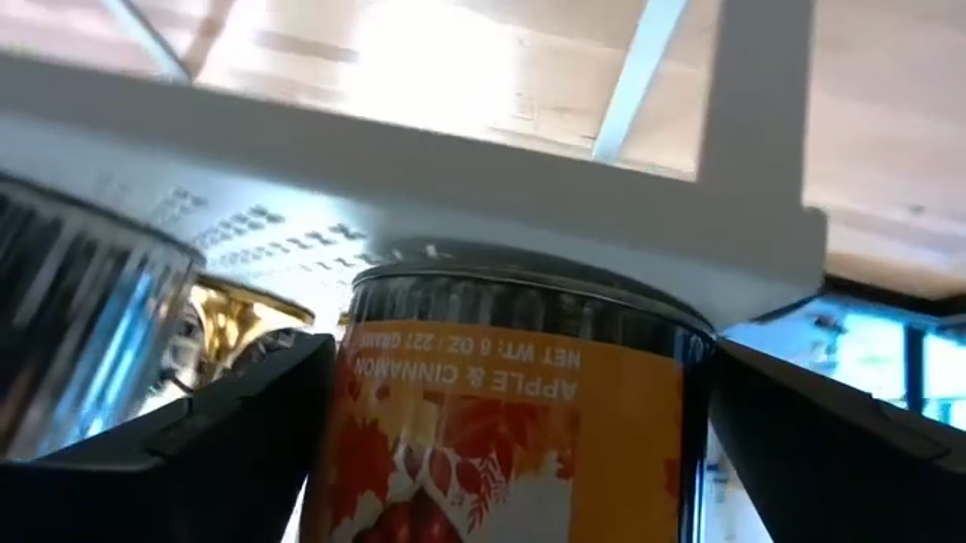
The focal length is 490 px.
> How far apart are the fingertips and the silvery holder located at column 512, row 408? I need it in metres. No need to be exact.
Approx. 0.04 metres.
